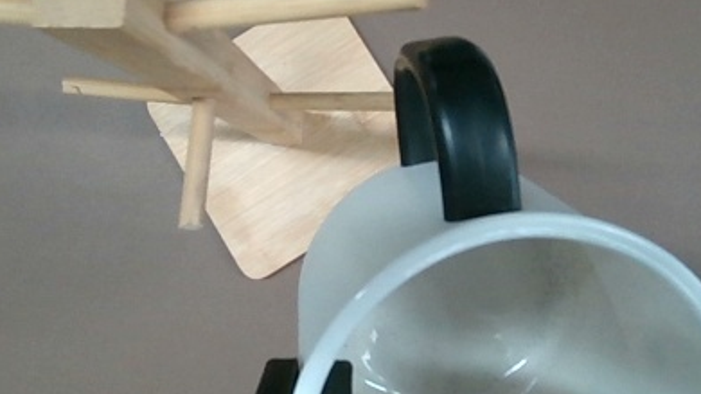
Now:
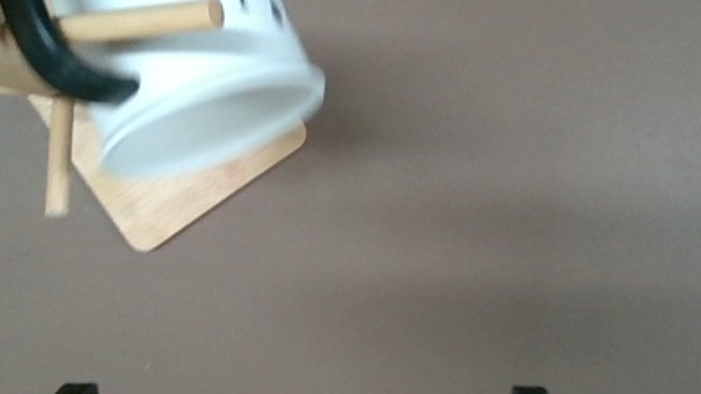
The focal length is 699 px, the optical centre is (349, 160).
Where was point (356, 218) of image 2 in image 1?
hidden
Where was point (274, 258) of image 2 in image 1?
hidden
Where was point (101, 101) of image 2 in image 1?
moved
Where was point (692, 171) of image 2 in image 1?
out of view
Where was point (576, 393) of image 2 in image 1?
out of view
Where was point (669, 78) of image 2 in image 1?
out of view
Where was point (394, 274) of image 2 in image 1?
hidden
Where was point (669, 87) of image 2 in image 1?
out of view
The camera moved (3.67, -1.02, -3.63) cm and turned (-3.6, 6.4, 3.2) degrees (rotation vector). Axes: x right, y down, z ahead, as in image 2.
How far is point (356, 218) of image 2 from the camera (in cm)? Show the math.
Same point in image 1: hidden, so can't triangulate
Estimated depth ~ 54.4 cm
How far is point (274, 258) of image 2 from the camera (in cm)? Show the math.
Same point in image 1: hidden, so can't triangulate
Estimated depth ~ 54.1 cm
